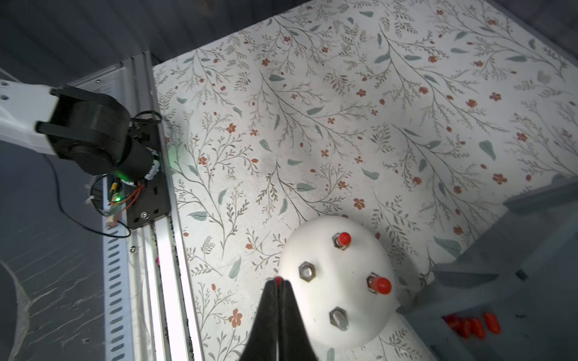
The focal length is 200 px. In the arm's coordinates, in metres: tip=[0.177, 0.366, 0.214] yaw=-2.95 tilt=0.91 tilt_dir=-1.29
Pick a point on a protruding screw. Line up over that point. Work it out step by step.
Protruding screw: pixel (338, 315)
Spot straight below the gripper: (297, 283)
Error right in the picture ≈ 0.036 m
Error up in the picture ≈ -0.018 m
Picture right, in the arm's axes = (cos(yaw), sin(yaw)) = (cos(-2.95), sin(-2.95)) = (-0.982, -0.190)
Picture up, in the arm's axes = (-sin(yaw), cos(yaw)) = (0.190, -0.982)
Move = error right · picture right + error up · picture up = 0.036 · (-0.982, -0.190) + (-0.018) · (0.190, -0.982) = (-0.039, 0.011) m
New position = tip + move = (0.177, 0.366) + (-0.039, 0.011) = (0.138, 0.377) m
Distance to move = √((-0.039)² + 0.011²) = 0.041 m
Lined up before moving (within 0.02 m)? 0.041 ≥ 0.02, so no
